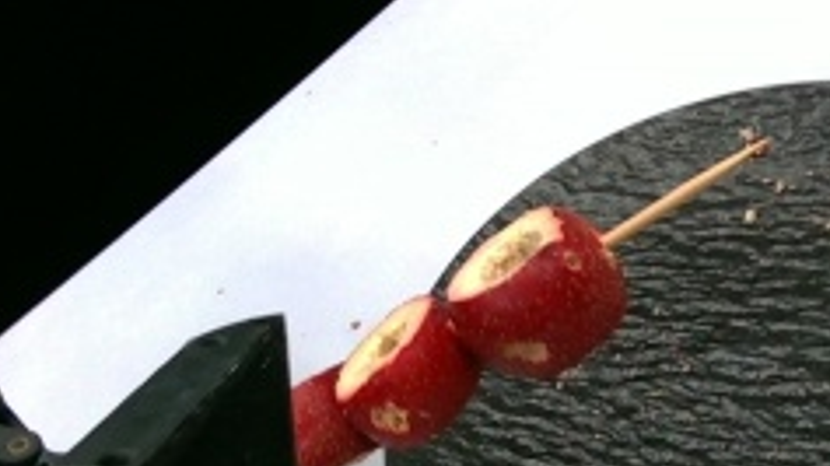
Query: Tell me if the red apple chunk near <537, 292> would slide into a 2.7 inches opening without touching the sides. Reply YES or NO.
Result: YES
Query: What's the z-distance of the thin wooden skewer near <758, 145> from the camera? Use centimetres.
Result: 25.5 centimetres
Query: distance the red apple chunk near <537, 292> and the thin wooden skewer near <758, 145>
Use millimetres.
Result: 157 millimetres
